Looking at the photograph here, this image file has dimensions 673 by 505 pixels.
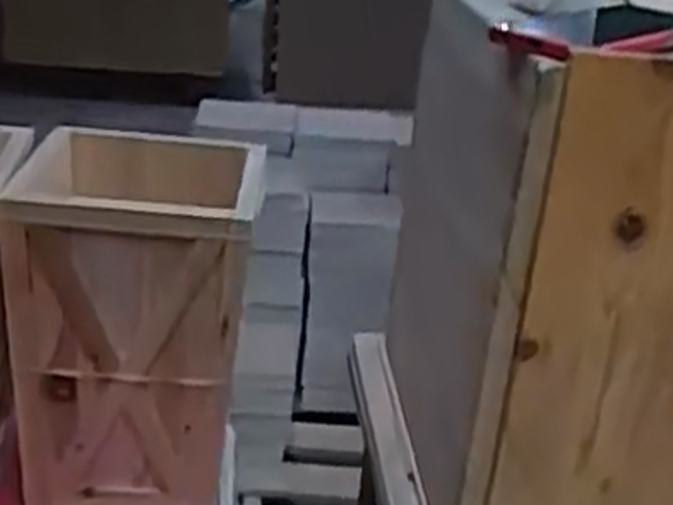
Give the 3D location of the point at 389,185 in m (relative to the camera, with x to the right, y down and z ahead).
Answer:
(0.107, -0.135, 2.112)

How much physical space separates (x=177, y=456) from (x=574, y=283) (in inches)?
25.58

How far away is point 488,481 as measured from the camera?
701mm

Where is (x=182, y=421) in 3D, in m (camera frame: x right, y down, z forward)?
(-0.163, 0.180, 1.124)

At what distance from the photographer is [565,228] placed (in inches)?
24.28

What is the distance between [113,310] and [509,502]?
49.3 cm

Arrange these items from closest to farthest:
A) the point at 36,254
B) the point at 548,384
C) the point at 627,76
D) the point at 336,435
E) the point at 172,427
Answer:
the point at 627,76 < the point at 548,384 < the point at 36,254 < the point at 172,427 < the point at 336,435

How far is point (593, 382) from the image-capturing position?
0.660 m

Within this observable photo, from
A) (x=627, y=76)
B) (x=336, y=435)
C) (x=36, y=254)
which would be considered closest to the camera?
(x=627, y=76)

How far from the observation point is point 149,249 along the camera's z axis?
3.333 ft

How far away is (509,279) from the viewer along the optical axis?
0.636 meters

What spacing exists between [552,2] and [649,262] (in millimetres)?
225

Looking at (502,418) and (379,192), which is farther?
(379,192)

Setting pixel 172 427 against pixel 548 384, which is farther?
pixel 172 427

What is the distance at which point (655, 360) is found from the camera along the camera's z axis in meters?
0.663

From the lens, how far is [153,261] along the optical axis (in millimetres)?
1024

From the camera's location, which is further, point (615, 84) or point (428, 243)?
point (428, 243)

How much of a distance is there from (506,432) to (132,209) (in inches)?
18.02

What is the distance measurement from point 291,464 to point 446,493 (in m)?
1.253

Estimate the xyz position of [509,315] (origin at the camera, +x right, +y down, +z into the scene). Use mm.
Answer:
(106, 39, 644)

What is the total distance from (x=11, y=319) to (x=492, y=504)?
21.65 inches

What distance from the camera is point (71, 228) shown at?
1.012m

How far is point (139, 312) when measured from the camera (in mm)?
1056
